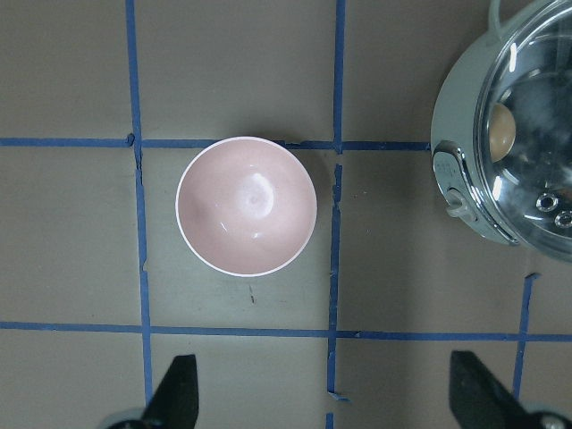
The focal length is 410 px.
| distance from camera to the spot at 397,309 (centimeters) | 51.7 |
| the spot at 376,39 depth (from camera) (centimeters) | 46.6 |
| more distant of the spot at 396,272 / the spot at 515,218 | spot at 396,272 |
